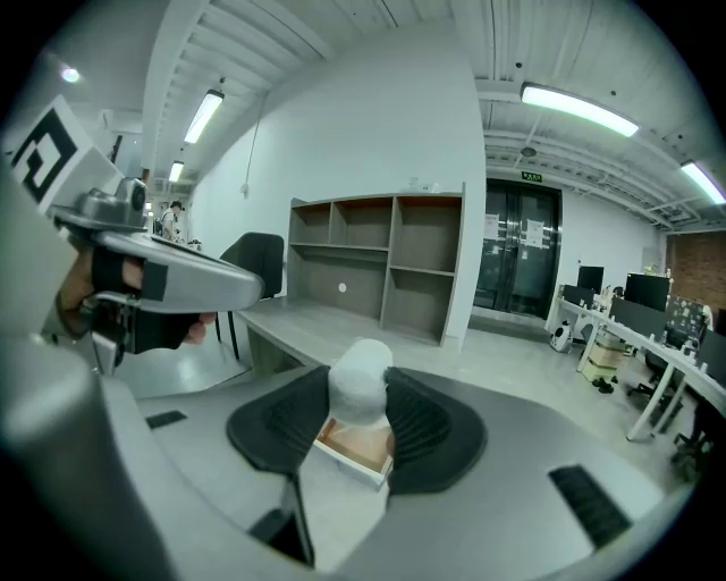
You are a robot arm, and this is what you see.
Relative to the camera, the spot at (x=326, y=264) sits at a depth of 0.99 m.
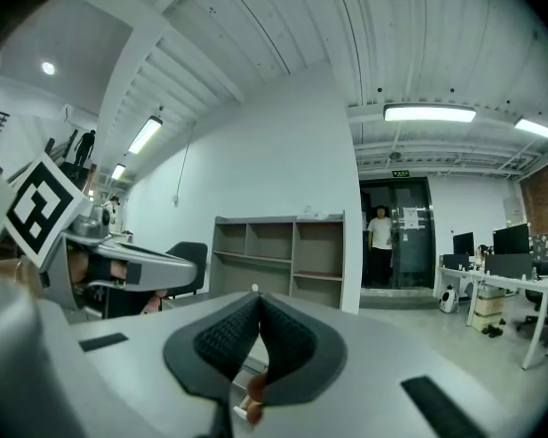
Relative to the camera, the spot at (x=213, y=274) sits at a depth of 1.02 m.
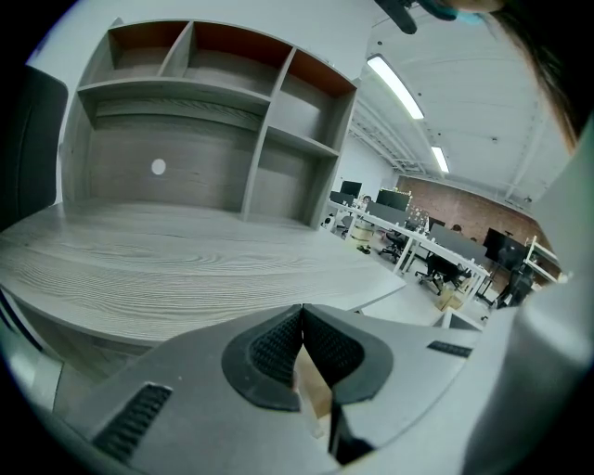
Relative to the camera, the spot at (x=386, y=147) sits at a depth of 3.21 m.
